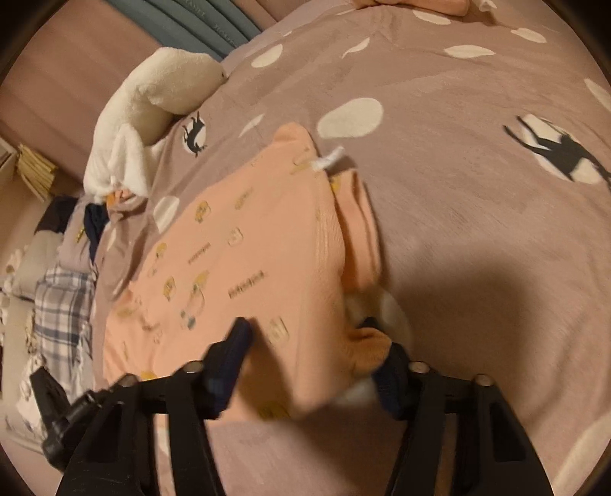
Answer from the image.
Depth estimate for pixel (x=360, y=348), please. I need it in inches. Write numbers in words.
Three inches.

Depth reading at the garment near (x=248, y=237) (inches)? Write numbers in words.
Six inches.

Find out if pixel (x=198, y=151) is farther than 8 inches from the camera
Yes.

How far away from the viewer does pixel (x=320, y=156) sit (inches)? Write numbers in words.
Seven inches.

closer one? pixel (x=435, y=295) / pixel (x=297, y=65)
Pixel (x=435, y=295).

